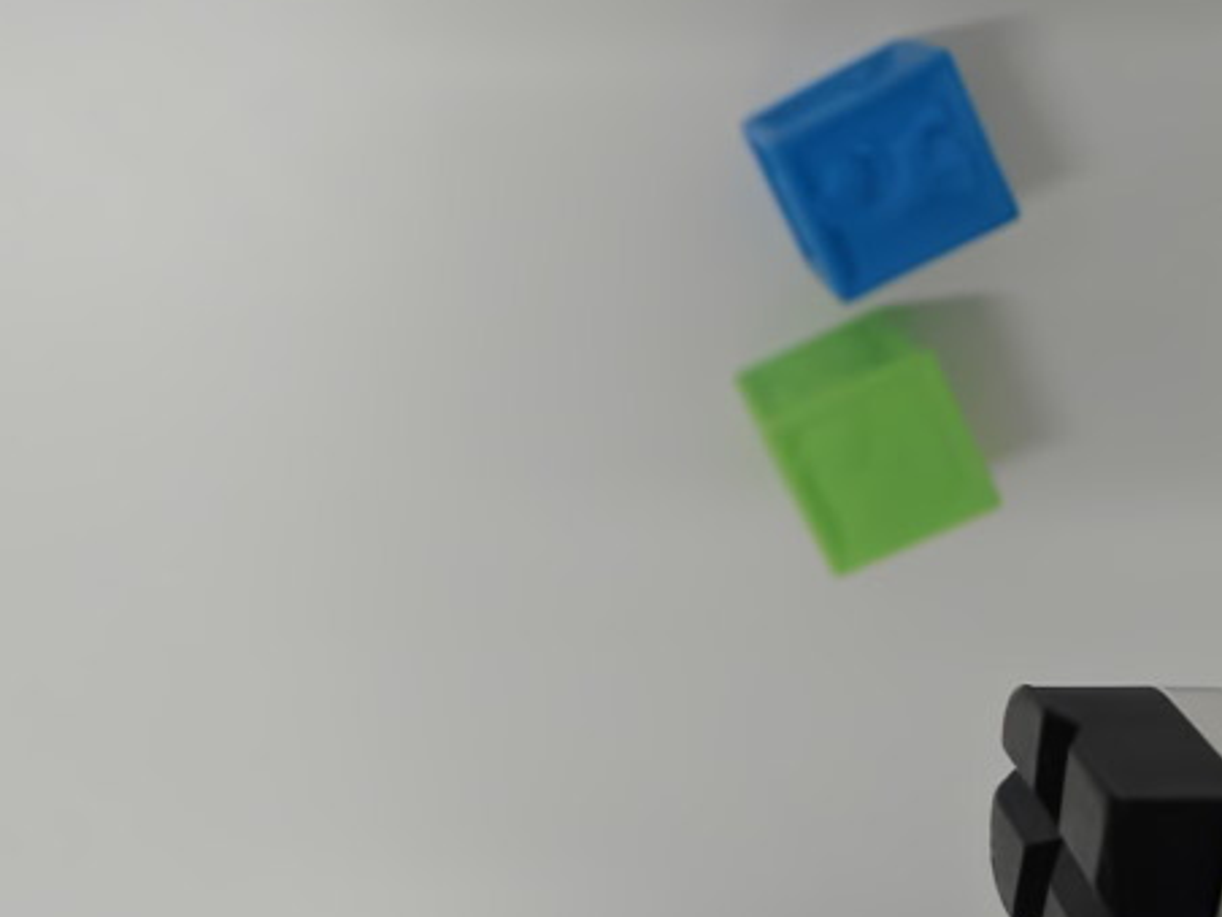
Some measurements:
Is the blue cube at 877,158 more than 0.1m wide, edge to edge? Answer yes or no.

No.

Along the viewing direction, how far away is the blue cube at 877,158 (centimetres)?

38.9cm.

